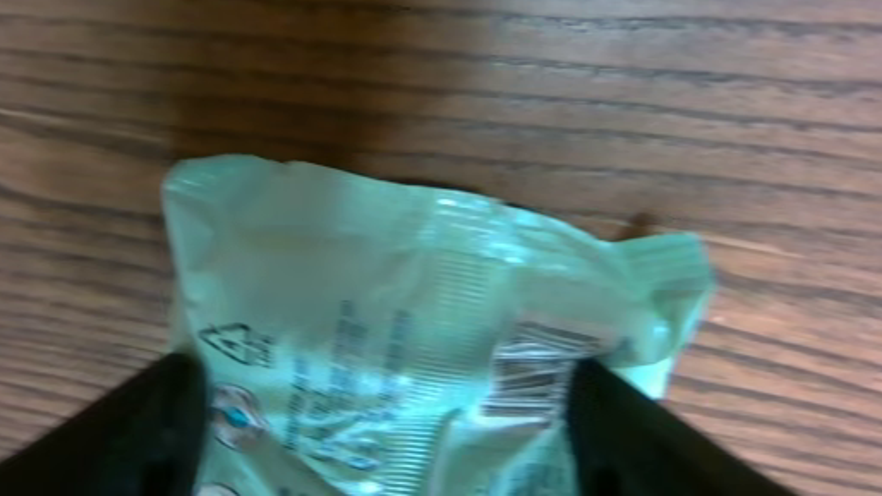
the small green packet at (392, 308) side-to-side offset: right 0.3 cm
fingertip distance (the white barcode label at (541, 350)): 2.8 cm
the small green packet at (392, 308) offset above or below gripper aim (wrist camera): up 1.7 cm
